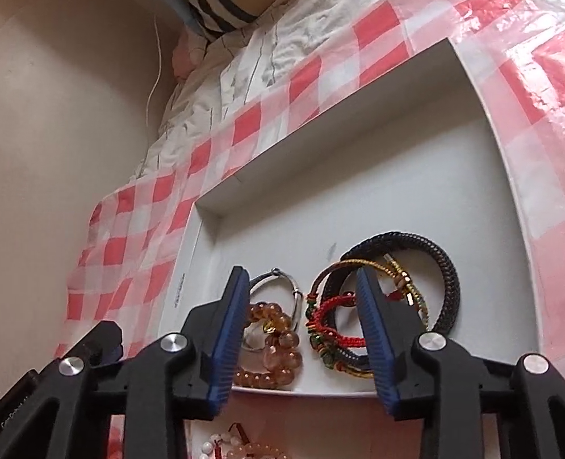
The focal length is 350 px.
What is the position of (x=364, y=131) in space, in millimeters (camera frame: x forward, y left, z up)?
(238, -59, 70)

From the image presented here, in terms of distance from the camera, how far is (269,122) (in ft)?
1.43

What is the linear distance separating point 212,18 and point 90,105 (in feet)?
1.36

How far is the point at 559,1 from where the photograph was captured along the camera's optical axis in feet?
0.44

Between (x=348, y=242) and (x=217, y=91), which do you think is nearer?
(x=348, y=242)

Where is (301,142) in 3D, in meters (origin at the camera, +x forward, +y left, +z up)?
(0.263, -0.014, 0.067)

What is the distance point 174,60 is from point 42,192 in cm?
51.5

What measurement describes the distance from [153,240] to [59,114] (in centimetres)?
56.5

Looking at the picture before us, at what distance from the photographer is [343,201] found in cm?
23.5

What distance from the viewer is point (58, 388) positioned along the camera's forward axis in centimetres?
6.3

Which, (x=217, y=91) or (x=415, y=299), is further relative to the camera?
(x=217, y=91)

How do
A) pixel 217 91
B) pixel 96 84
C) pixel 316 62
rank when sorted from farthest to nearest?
pixel 96 84, pixel 217 91, pixel 316 62

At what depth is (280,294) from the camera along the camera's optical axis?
0.24m

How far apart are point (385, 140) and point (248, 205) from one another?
0.16 meters

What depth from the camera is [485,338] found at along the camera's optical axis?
0.13 metres

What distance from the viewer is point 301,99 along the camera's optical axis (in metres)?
0.39

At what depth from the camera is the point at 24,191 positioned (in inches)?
26.39
